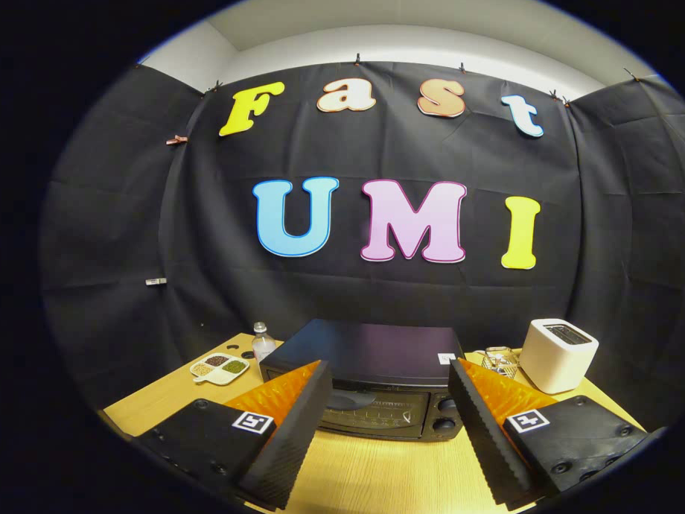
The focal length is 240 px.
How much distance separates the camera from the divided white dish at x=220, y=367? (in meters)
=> 0.539
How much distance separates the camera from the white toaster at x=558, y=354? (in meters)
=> 0.319
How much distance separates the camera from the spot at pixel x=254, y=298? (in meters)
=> 0.871
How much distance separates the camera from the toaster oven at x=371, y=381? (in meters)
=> 0.283
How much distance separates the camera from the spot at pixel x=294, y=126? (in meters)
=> 0.838
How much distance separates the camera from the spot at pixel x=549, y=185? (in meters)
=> 0.690
